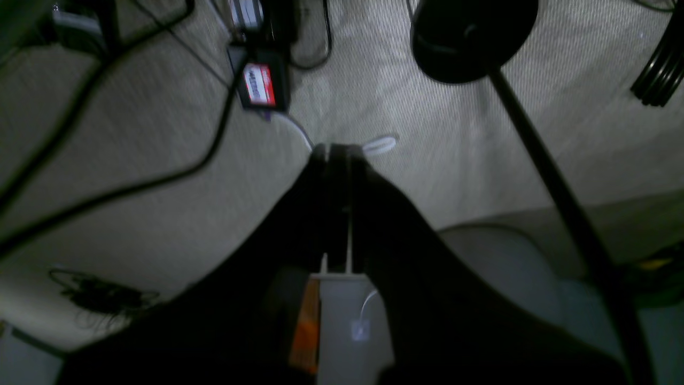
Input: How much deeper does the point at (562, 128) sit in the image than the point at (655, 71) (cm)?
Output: 14.6
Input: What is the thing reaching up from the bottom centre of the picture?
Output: A dark gripper
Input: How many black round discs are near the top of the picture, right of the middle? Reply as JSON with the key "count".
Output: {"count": 1}
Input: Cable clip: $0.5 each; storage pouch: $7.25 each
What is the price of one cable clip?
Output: One cable clip costs $0.5.
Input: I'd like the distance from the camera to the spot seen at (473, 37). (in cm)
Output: 55.4
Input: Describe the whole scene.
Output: A dim view looks down on a pale grey, fabric-like surface with dark cables and small black items scattered on it. A dark gripper reaches in from the bottom centre, and a round black object with a long dark rod or cable sits near the top. Some grey and orange items are visible near the bottom.
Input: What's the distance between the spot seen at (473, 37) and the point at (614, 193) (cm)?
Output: 85.8
